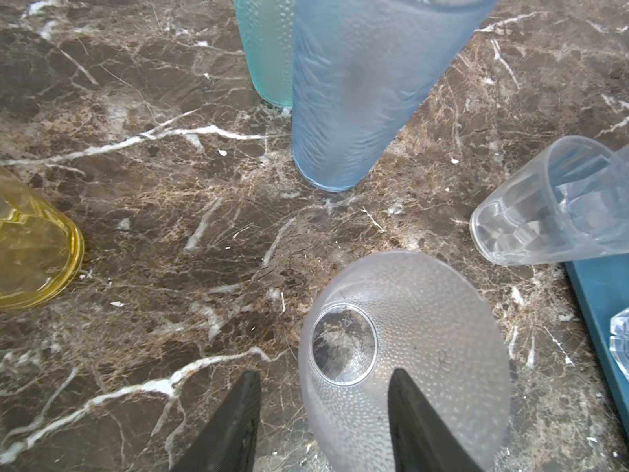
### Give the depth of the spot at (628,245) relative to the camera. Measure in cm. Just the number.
15.1

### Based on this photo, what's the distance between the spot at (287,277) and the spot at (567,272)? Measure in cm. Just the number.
24.8

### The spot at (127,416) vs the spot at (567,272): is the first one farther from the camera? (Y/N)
N.

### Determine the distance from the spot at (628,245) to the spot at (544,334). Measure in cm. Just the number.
9.0

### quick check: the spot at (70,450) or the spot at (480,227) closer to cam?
spot at (70,450)

